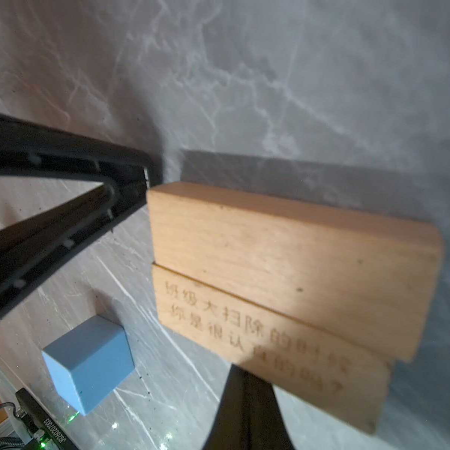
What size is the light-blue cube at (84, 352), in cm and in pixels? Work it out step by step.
Physical size ≈ 3.9 cm
Opposite edges: (69, 331), (111, 391)
Size in the image = √((111 - 69)² + (391 - 331)²) = 73 px
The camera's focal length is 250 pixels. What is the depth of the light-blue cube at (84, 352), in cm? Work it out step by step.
Distance = focal length × physical size / size in the image = 250 × 3.9 / 73 = 13.4 cm
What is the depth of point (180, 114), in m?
0.081
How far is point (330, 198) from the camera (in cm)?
6.5
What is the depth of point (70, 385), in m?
0.126
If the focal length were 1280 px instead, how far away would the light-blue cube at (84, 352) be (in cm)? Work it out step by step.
Distance = focal length × physical size / size in the image = 1280 × 3.9 / 73 = 68.4 cm
